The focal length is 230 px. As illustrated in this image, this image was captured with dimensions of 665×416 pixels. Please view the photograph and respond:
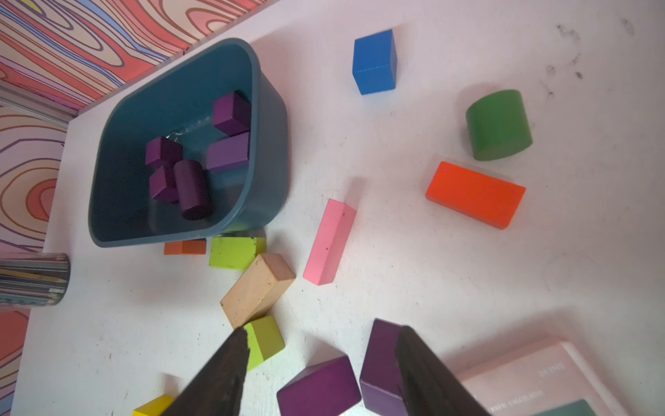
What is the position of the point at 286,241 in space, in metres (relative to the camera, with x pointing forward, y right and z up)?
(0.225, -0.034, -0.030)

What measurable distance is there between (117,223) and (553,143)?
0.43 metres

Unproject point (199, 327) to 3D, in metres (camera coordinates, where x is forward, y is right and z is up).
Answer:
(0.257, -0.134, -0.123)

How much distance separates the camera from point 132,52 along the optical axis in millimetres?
406

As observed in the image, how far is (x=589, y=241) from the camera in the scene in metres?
0.14

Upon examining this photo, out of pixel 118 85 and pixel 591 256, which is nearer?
pixel 591 256

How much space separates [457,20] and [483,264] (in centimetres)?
18.0

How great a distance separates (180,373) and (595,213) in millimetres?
378

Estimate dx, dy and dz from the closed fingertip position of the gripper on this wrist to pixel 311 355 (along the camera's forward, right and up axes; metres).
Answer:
(0.101, -0.008, -0.065)

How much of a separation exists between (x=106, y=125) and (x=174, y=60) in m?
0.19

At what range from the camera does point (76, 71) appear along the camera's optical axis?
448 millimetres

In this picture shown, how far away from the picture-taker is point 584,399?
0.375ft

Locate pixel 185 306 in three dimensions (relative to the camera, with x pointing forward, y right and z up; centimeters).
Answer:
(27.2, -15.9, -10.7)

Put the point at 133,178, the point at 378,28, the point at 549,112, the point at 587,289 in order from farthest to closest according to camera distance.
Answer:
1. the point at 133,178
2. the point at 378,28
3. the point at 549,112
4. the point at 587,289

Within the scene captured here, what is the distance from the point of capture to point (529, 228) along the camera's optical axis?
0.485ft

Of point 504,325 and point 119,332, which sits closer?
point 504,325

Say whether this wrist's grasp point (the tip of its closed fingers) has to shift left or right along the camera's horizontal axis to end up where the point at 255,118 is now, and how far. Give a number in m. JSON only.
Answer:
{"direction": "left", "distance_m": 0.050}

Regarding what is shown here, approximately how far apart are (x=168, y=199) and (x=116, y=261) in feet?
0.50

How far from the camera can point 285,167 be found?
221 millimetres

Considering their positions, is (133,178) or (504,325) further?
(133,178)

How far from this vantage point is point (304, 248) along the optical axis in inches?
8.49

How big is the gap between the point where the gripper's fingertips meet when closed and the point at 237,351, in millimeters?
33

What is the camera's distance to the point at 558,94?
153mm

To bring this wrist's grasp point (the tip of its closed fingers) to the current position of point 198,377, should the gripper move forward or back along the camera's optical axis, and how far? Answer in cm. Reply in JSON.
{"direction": "back", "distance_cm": 2.6}

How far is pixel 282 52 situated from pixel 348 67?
0.310 feet

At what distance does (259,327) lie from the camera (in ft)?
0.65

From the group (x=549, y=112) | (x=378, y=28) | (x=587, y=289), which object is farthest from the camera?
(x=378, y=28)
